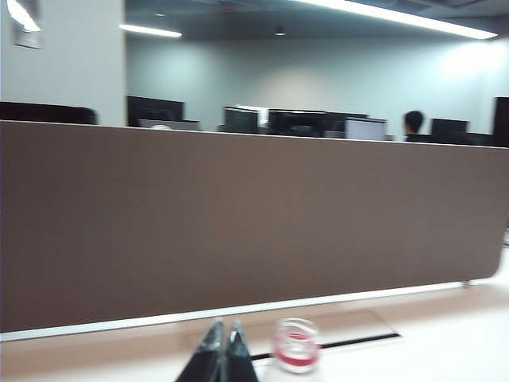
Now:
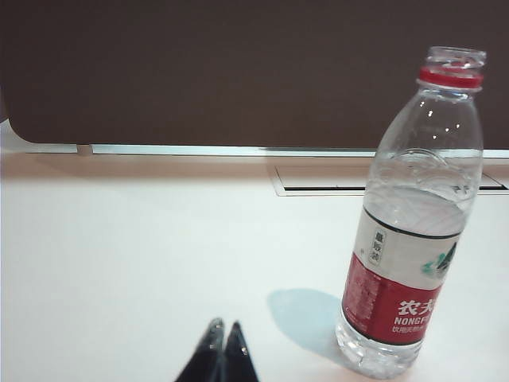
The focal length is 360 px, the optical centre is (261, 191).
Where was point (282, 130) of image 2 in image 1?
[191, 295]
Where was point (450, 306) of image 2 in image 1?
out of view
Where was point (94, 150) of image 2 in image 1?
out of view
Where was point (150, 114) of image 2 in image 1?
[50, 297]
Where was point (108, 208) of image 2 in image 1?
out of view
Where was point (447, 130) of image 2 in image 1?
out of view
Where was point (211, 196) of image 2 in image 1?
out of view
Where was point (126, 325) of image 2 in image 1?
out of view
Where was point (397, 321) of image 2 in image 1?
out of view
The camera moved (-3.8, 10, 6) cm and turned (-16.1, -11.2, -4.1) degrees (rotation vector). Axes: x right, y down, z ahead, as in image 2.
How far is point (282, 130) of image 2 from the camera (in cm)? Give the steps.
Match in image 1: (191, 295)
Lens distortion: small
Corrected for the turn = (191, 295) rotated by (16.1, 11.2, 4.1) degrees = (261, 187)
Shift in y = 187 - 130 = 57 px
Pixels from centre = 187 - 191 = -4 px
Depth = (focal length × move down - pixels from centre × move ahead) / shift = (360 × 10 - (-4) × 6) / 57 = (3600 - (-24)) / 57 = 3624 / 57 = 63.6 cm
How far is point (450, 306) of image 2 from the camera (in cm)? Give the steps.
Match in image 1: out of view, so can't triangulate
Depth by eye ≈ 34.8 cm
